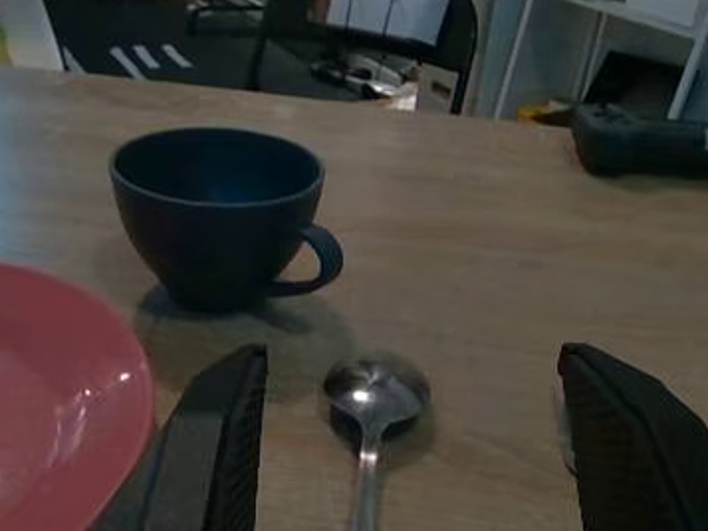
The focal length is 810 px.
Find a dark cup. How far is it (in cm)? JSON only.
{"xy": [250, 183], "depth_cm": 39.7}
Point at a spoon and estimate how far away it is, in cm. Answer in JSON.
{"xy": [377, 395], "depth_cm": 31.2}
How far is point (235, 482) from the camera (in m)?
0.085
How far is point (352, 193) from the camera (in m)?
0.511
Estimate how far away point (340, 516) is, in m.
0.268
